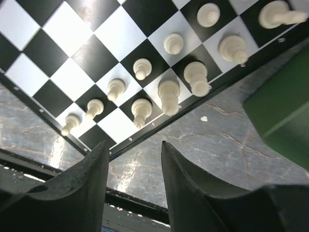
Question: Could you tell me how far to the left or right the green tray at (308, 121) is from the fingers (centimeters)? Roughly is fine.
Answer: 17cm right

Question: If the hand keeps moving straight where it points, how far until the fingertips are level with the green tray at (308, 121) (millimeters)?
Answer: 53mm

